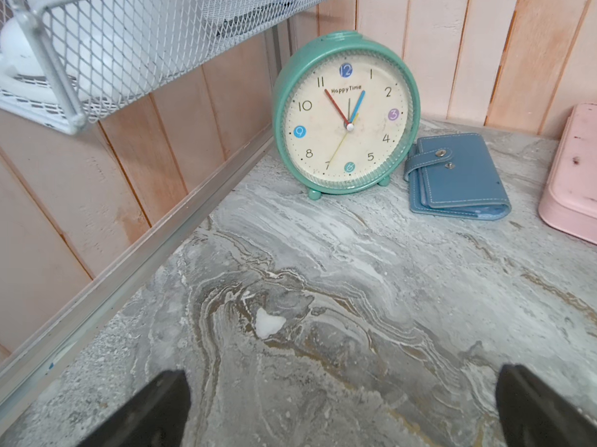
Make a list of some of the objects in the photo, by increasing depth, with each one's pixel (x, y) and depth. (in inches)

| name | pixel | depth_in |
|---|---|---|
| dark teal object | [323, 48] | 9.3 |
| green alarm clock | [346, 107] | 10.6 |
| blue leather wallet | [454, 175] | 11.8 |

